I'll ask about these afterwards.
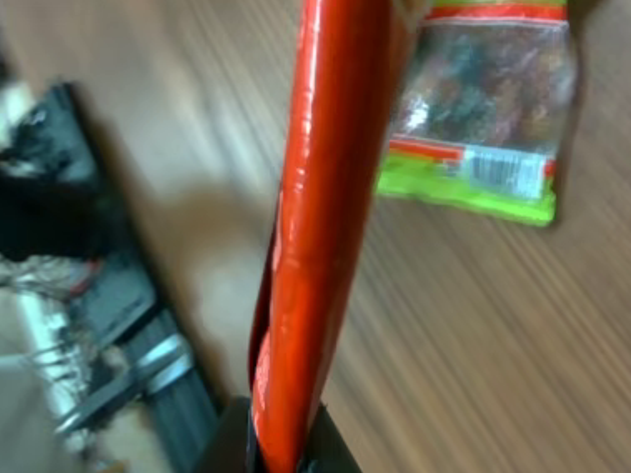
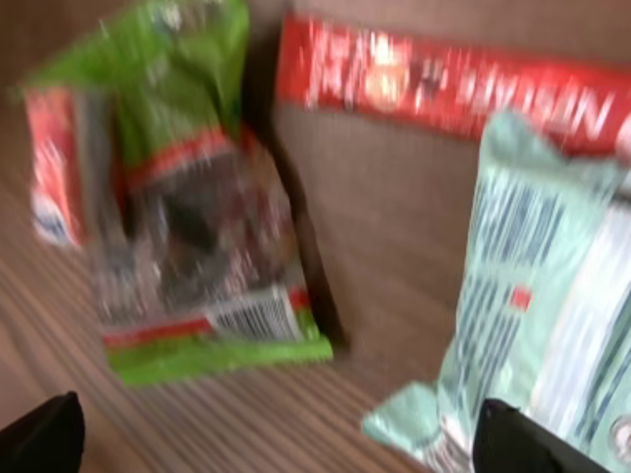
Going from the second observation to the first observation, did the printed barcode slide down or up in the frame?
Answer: up
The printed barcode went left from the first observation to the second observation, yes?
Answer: yes
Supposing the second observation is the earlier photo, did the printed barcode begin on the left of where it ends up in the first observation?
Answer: yes
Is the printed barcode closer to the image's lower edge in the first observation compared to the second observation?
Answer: no
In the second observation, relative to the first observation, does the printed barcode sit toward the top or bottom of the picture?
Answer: bottom
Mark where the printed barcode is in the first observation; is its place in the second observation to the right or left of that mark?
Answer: left
